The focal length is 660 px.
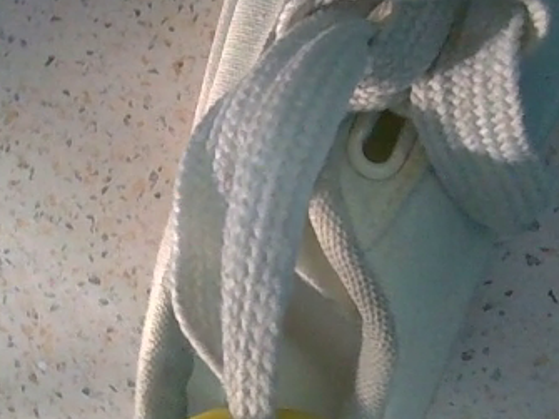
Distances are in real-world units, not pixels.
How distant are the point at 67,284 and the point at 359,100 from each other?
0.494ft

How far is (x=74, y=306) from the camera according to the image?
0.740 ft

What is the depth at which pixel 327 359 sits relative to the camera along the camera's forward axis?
0.138 metres

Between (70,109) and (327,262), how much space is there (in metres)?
0.129

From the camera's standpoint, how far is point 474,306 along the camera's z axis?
0.199 meters

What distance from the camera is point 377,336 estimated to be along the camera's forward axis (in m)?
0.124

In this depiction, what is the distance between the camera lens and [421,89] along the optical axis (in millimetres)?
111

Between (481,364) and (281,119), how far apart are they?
14.0 centimetres

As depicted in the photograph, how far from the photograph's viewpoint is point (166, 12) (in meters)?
0.212

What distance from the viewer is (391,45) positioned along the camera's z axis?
0.346ft

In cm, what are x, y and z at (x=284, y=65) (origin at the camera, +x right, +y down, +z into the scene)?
(0.1, -2.1, 9.7)

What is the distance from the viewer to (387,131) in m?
0.125

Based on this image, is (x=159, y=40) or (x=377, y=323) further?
(x=159, y=40)

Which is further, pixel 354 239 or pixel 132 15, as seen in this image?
pixel 132 15

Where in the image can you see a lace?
[267, 176]

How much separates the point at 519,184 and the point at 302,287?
46 millimetres

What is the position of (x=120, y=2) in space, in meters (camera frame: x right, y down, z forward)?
(-0.053, -0.069, 0.215)

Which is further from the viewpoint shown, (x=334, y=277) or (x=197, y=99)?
(x=197, y=99)
